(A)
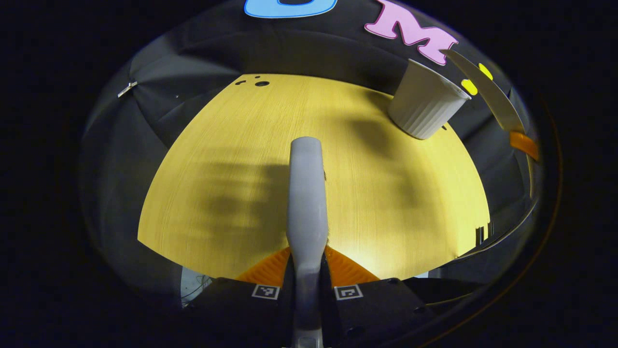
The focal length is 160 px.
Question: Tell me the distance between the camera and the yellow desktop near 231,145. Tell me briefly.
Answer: 293 millimetres or so.

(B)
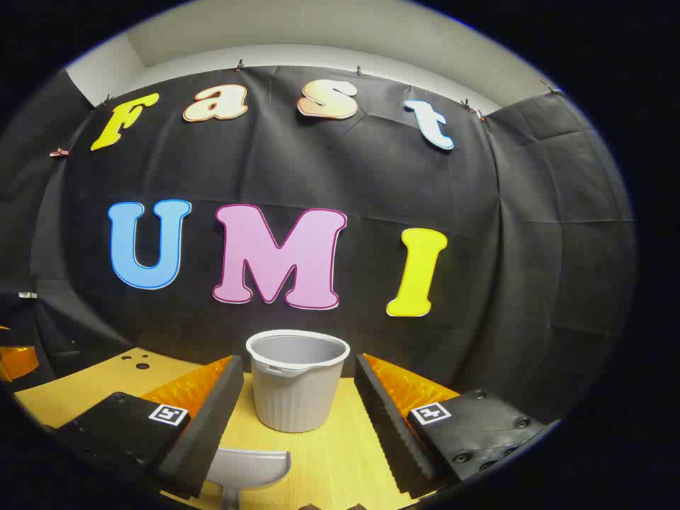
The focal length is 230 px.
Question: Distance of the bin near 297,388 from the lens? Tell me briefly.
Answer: 346 millimetres, roughly.

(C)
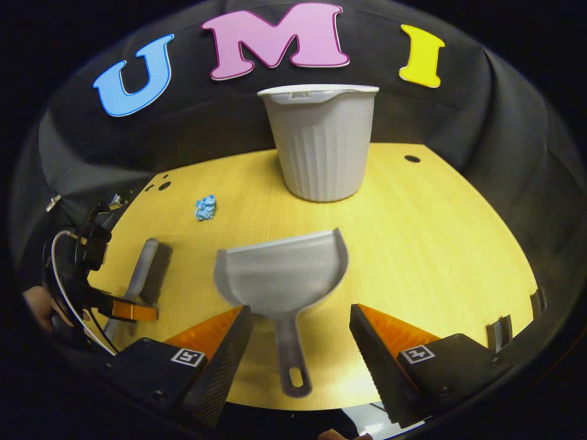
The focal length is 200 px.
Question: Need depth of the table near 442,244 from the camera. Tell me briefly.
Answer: 280 millimetres, roughly.

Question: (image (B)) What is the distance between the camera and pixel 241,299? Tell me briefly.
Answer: Estimated at 592 millimetres.

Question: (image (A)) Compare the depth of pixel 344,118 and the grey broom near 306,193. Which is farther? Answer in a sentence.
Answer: Pixel 344,118 is deeper.

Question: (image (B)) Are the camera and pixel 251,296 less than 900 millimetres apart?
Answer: yes

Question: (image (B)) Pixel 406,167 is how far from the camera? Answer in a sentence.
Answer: Pixel 406,167 sits about 692 millimetres away.

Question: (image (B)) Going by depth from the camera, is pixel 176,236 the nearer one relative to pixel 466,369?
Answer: yes

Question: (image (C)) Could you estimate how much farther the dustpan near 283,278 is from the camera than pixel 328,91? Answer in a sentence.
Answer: The gap is 78 millimetres.

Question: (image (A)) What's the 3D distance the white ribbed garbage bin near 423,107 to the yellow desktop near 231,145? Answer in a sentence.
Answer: I get 483 millimetres.

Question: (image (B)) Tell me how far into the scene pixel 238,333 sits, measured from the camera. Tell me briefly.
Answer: Approximately 606 millimetres.

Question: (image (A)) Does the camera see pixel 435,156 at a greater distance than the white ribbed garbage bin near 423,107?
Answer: yes

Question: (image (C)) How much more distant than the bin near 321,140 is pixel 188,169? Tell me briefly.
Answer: 358 millimetres.

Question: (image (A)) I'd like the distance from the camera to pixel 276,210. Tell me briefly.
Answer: 232 millimetres, roughly.

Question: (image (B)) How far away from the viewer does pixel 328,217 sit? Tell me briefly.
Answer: 617 millimetres, roughly.

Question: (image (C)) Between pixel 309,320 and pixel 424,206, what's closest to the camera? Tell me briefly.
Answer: pixel 309,320

